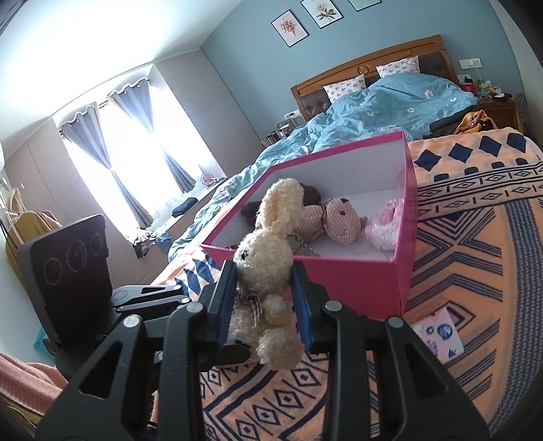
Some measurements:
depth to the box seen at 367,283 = 16 cm
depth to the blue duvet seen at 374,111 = 108 cm
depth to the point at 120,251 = 172 cm
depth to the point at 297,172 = 43 cm
